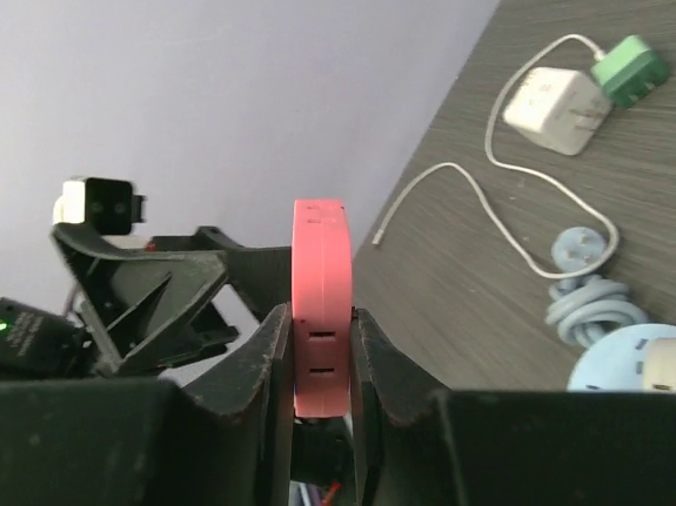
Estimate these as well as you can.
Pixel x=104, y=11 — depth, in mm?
572 mm.
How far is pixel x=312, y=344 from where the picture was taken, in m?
0.127 m.
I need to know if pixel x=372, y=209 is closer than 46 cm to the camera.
No.
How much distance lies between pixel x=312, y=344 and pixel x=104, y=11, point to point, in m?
0.622 m.
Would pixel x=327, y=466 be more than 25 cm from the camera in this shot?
Yes.
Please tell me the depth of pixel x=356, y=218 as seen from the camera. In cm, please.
77.1 cm.
